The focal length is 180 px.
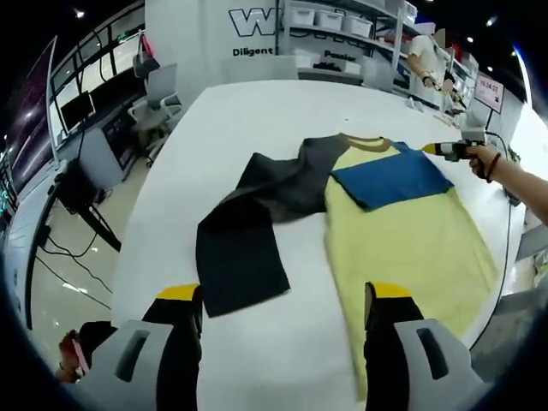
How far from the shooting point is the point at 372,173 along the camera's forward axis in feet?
0.92

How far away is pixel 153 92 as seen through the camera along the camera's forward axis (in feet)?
4.37

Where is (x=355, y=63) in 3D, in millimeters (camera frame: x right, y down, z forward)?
(1004, -1839, 1657)

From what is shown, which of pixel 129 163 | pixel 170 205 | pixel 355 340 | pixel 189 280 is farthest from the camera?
pixel 129 163

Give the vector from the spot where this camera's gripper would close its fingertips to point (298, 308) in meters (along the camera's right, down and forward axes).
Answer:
(0.022, 0.049, 0.031)

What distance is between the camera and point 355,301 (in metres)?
0.16

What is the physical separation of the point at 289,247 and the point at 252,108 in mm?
452

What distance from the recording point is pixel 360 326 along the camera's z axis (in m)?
0.14

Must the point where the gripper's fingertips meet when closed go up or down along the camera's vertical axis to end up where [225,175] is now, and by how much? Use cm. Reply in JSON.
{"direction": "up", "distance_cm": 9.8}

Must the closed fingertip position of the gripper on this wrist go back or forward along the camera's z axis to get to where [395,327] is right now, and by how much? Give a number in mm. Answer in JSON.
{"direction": "back", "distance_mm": 72}

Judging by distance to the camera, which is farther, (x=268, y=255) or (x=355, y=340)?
(x=268, y=255)

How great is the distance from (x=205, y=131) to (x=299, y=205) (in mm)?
317

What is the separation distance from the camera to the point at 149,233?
20.6 centimetres

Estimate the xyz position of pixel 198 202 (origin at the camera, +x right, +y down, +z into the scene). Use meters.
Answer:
(-0.114, -0.005, 0.242)

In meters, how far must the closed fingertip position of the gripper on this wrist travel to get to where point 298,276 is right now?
0.06

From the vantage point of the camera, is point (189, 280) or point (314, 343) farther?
point (189, 280)

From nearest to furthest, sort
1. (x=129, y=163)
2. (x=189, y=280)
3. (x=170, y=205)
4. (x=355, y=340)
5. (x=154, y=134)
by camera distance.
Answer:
(x=355, y=340) < (x=189, y=280) < (x=170, y=205) < (x=129, y=163) < (x=154, y=134)

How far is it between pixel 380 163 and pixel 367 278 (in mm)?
230

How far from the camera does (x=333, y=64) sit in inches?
65.59

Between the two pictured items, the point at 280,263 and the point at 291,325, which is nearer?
the point at 291,325

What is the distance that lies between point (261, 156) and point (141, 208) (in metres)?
0.21

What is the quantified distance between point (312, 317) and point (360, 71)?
8.662ft

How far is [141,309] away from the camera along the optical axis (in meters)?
0.14

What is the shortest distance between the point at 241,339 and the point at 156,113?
2140 mm

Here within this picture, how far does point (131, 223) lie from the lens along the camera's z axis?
0.704 ft

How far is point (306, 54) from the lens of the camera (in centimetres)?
161.6

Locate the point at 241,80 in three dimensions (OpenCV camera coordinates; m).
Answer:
(-0.206, -0.713, 0.839)
